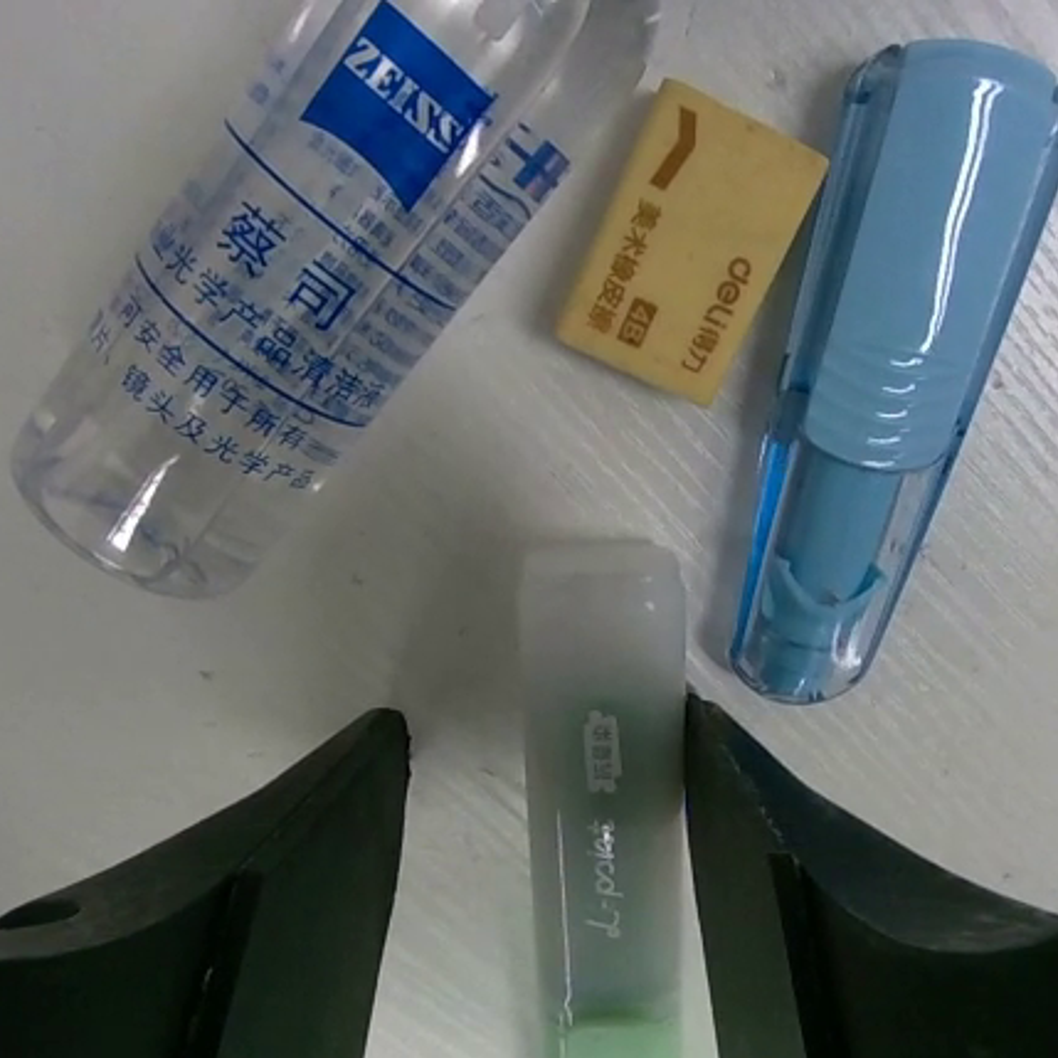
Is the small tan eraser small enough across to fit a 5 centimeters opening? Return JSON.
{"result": true}
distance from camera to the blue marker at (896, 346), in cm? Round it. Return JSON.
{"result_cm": 12}
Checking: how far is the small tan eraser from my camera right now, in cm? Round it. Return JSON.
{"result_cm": 11}
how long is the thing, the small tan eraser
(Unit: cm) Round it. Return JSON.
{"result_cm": 3}
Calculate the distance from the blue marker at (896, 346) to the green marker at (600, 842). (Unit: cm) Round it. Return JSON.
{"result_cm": 8}
